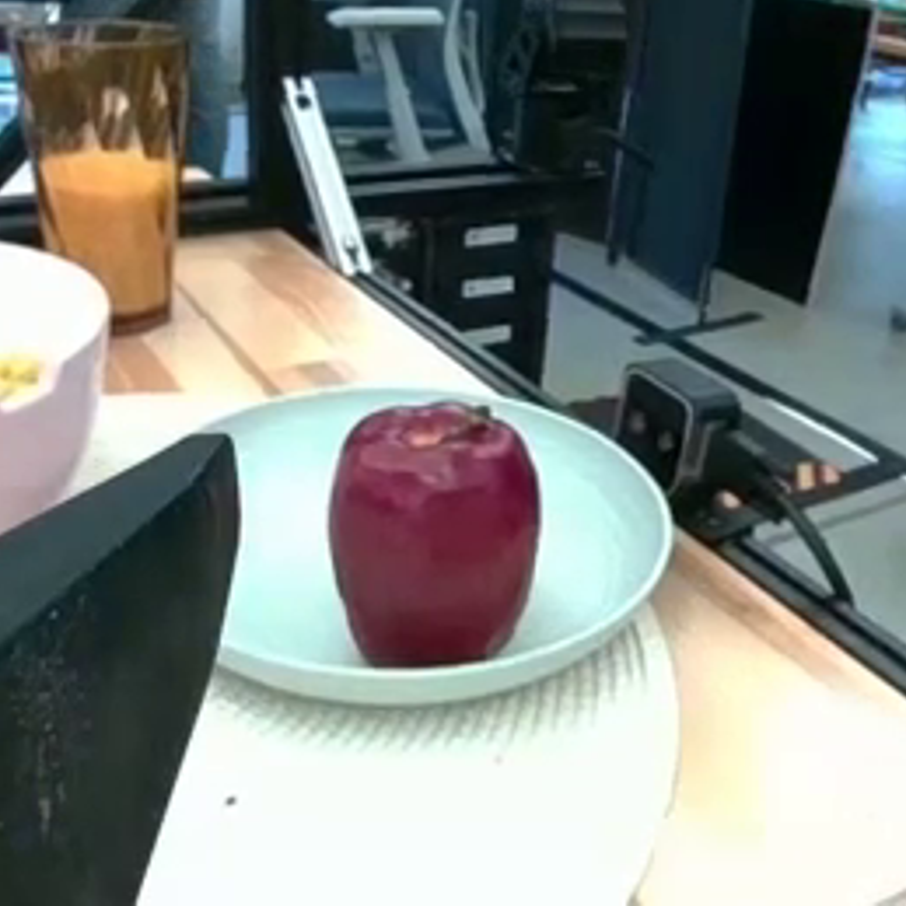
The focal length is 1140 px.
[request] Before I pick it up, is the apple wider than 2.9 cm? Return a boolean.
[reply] true
